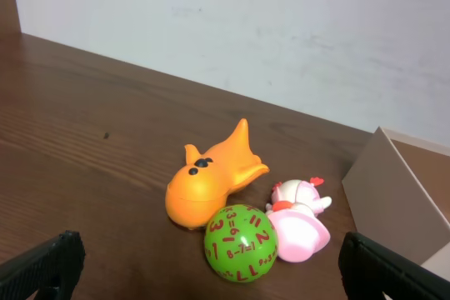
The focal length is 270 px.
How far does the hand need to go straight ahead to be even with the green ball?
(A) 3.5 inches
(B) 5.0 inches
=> A
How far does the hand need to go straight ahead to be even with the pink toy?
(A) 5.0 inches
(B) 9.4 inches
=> A
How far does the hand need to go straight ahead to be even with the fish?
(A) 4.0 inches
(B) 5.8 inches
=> B
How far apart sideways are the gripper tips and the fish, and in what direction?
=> 0.1 inches right.
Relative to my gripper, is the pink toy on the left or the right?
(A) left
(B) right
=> B
